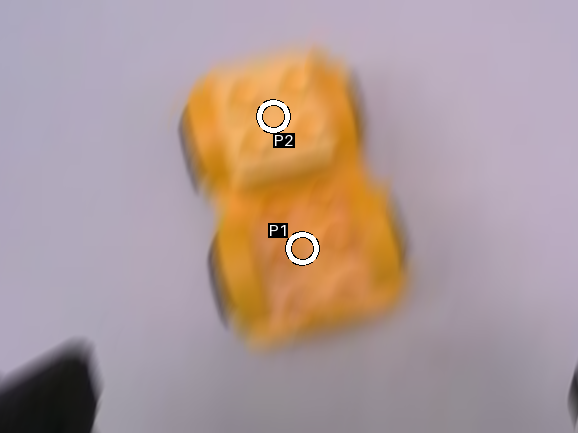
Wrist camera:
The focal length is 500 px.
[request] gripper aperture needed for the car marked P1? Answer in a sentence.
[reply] A gripper closing on the car marked P1 needs an opening of about 52 mm.
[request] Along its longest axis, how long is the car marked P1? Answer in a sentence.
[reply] Measured along its longest side, the car marked P1 is about 88 mm.
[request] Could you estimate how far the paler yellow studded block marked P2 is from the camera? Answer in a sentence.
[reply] The camera's distance to the paler yellow studded block marked P2 comes out to 153 mm.
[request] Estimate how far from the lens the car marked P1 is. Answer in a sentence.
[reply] Measured from the camera, the car marked P1 is 159 mm away.
